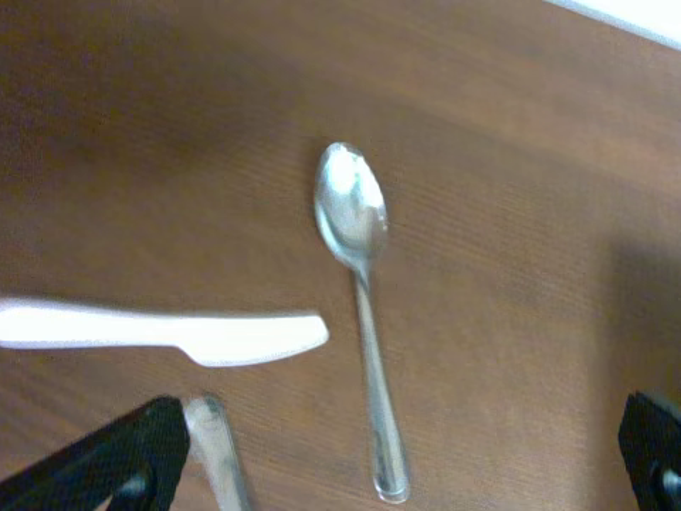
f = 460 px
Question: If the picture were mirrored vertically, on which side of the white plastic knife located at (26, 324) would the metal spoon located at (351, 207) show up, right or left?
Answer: right

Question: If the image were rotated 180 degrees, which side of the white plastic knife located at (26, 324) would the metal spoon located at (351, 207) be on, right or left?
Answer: left

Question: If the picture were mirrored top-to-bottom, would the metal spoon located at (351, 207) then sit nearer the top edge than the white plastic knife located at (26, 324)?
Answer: no

